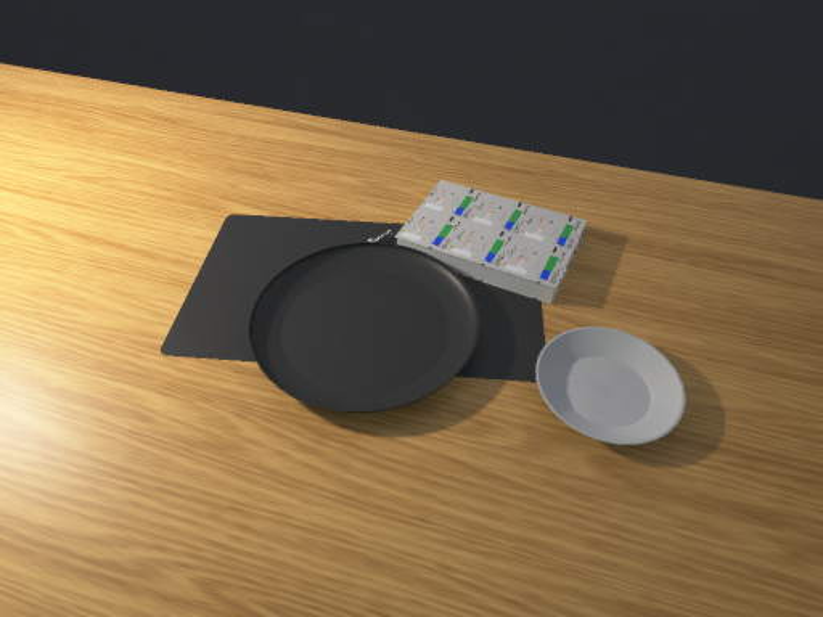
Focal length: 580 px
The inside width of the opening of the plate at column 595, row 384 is 6 in.
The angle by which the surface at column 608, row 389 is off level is 0 degrees.
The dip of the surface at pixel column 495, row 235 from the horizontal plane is 0 degrees.
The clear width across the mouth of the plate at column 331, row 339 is 10 in.
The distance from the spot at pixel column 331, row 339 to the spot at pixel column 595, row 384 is 12 in.
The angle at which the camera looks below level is 46 degrees.
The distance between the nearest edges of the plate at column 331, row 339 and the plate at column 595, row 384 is 3 in.
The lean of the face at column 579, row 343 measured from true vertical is 59 degrees.
